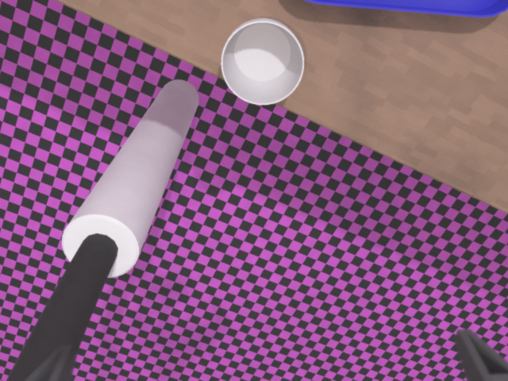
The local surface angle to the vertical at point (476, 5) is 90 deg.
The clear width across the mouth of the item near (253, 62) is 0.072 m.
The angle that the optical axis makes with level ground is 63 deg.
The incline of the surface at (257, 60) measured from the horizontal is 0 deg.
